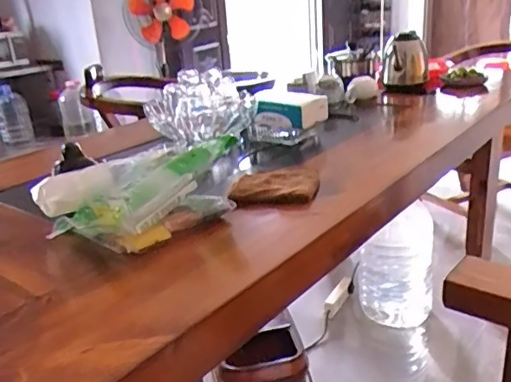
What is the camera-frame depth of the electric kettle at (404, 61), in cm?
155.0
